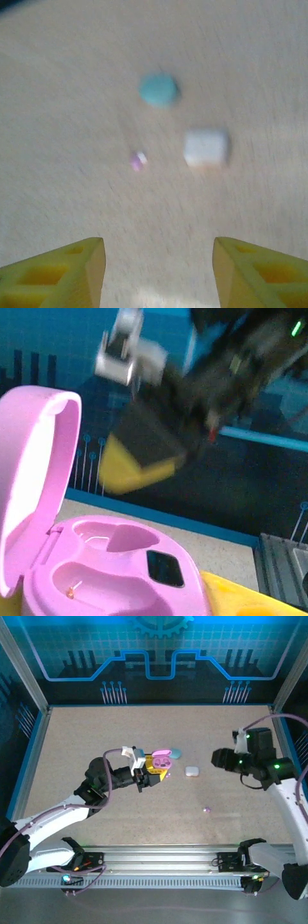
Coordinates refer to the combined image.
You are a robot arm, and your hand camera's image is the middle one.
From this vantage point, how far off is the pink case at (x=112, y=598)?
Options: 6.6 centimeters | 3.0 centimeters
6.6 centimeters
what's the real distance the pink case at (x=112, y=598) to the spot at pixel (x=135, y=602)
[cm]
0.5 centimeters.
how far away is the spot at pixel (x=73, y=573) from the spot at pixel (x=111, y=614)
[cm]
1.1 centimeters.
Measured from the camera, is the spot at pixel (x=111, y=614) farther than the spot at pixel (x=235, y=375)?
Options: No | Yes
No
What's the camera depth reading for the spot at pixel (x=242, y=527)?
Options: 165.0 centimeters | 72.9 centimeters | 248.2 centimeters | 109.7 centimeters
72.9 centimeters
The spot at pixel (x=198, y=591): less than 4 centimeters from camera?
Options: Yes | No
No
